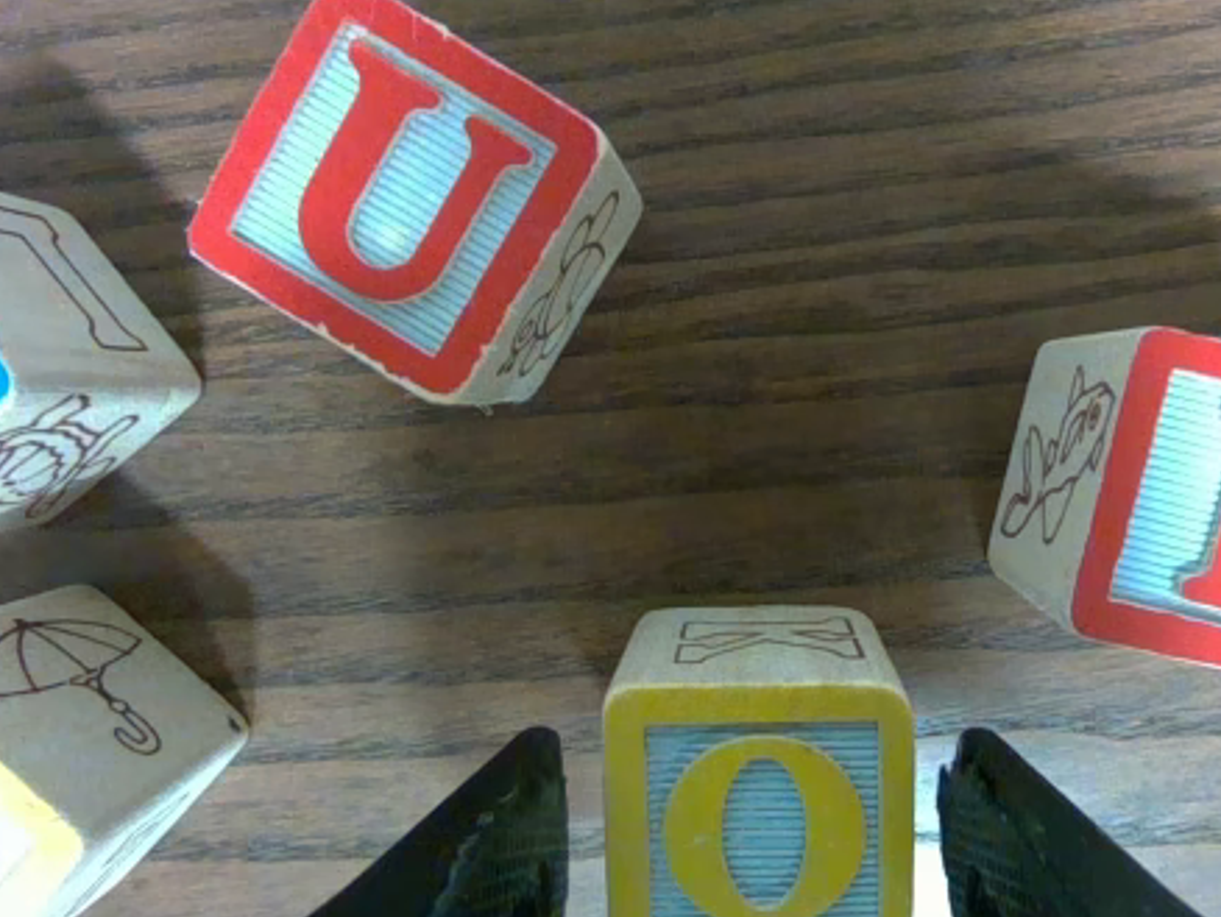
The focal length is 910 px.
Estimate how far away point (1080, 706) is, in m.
0.117
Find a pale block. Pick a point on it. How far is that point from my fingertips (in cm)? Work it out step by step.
Where the fingertips would meet: at (736, 781), depth: about 9.5 cm
Pale block: at (754, 712), depth: about 8.5 cm
Forward = object depth - fingertip depth = 8.5 - 9.5 = -1.0 cm
Right of the fingertips: about 0.2 cm
Down from the fingertips: about -1.0 cm
Total distance = sqrt(forward^2 + right^2 + down^2) = sqrt((-1.0)^2 + 0.2^2 + (-1.0)^2) = 1.4 cm
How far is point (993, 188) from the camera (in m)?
0.112
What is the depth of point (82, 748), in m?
0.095
